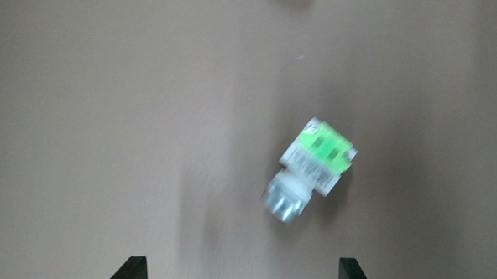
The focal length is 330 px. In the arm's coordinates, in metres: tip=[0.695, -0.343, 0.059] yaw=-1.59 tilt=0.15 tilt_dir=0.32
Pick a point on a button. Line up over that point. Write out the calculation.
Button: pixel (316, 163)
Where the gripper would land: (255, 234)
Gap right in the image: about 0.042 m
Gap up in the image: about 0.050 m
Image right, in the arm's axes = (cos(yaw), sin(yaw)) = (cos(-1.59), sin(-1.59)) = (-0.019, -1.000)
Image up, in the arm's axes = (-sin(yaw), cos(yaw)) = (1.000, -0.019)
Move = gap right * image right + gap up * image up = 0.042 * (-0.019, -1.000) + 0.050 * (1.000, -0.019) = (0.049, -0.043) m
Target = tip + move = (0.695, -0.343) + (0.049, -0.043) = (0.744, -0.386) m
Distance to move = sqrt(0.049^2 + (-0.043)^2) = 0.065 m
Lined up already (within 0.02 m)? 0.065 >= 0.02, so no
